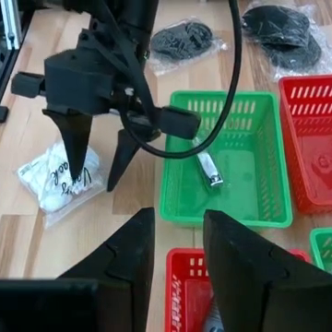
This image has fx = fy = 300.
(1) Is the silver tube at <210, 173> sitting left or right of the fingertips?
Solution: right
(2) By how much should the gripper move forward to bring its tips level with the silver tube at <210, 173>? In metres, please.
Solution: 0.211
